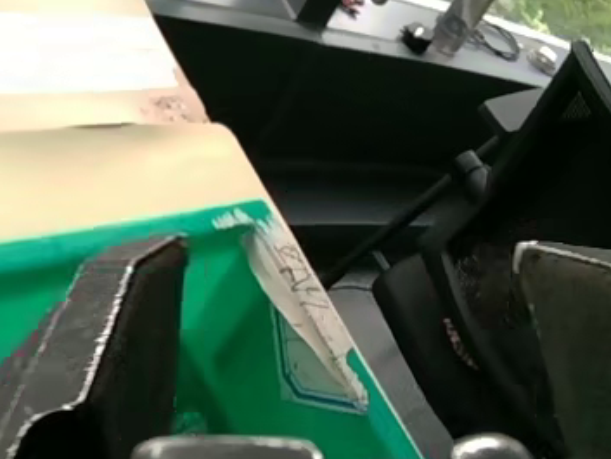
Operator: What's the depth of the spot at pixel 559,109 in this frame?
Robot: 806mm
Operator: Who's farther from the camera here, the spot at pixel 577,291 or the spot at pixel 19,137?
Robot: the spot at pixel 19,137
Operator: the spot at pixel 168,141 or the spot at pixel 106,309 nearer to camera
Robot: the spot at pixel 106,309
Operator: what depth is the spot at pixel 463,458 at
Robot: 58mm
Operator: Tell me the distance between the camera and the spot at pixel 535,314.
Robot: 100mm
